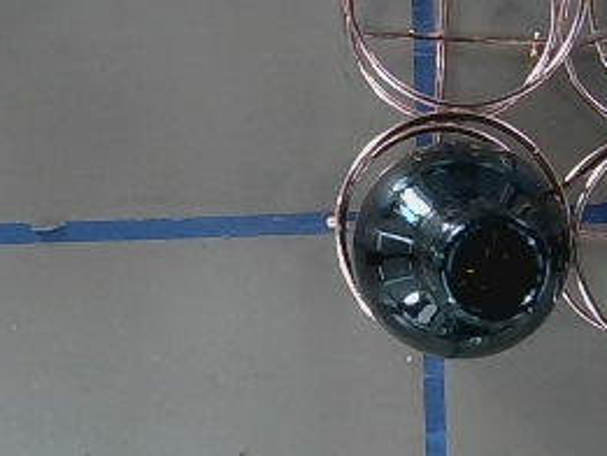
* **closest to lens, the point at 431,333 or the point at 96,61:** point at 431,333
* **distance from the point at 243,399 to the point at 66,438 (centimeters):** 8.8
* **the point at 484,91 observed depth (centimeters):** 50.2
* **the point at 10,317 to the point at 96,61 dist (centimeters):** 12.9
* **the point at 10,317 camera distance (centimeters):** 52.1
